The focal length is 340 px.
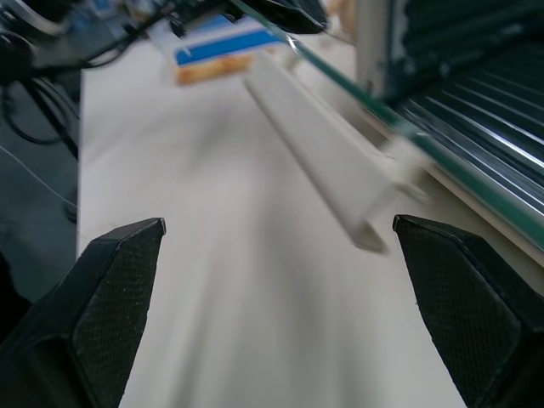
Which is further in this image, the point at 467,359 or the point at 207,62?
the point at 207,62

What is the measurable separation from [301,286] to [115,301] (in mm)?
152

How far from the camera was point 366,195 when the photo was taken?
0.12 m

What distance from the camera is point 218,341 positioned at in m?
0.20

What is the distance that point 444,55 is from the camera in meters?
0.27

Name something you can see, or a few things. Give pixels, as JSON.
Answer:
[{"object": "food container", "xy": [217, 46]}]

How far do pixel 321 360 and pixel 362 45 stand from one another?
220mm

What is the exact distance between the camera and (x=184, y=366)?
18.8 cm

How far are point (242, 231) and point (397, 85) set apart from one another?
0.568 ft

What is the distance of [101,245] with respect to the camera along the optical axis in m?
0.07

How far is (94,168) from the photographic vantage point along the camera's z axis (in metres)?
0.38

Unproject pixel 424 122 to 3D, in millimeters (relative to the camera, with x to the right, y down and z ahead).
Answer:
(123, -62, 260)

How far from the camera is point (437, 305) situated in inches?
3.10

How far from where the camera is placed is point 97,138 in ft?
1.40

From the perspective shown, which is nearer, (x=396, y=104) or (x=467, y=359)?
(x=467, y=359)

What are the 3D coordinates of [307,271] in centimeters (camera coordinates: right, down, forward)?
(2.6, 4.4, 21.4)

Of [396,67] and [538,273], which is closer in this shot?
[538,273]

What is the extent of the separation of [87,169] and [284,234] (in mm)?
260
